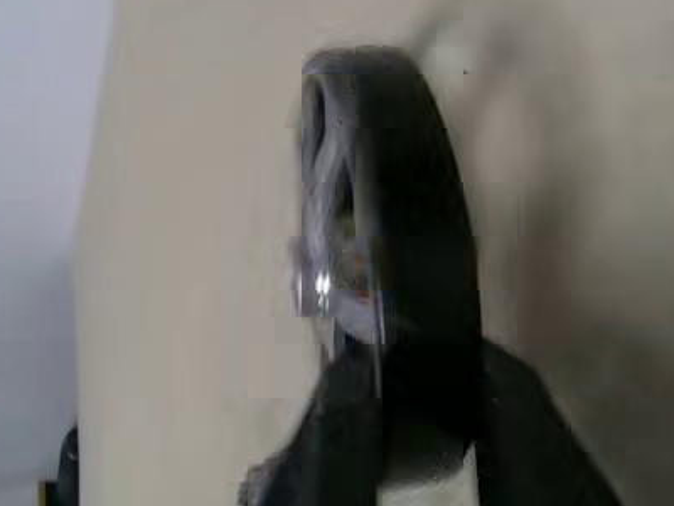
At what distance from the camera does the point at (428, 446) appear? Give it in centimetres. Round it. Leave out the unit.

9

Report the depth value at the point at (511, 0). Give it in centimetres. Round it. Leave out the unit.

11

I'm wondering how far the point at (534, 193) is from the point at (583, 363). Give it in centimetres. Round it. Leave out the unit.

3

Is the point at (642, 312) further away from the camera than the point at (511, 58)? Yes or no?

No.

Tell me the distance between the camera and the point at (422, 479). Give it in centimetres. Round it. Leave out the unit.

9

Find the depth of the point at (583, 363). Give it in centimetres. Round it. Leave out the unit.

9

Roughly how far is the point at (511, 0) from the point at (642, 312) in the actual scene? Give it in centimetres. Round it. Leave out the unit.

6

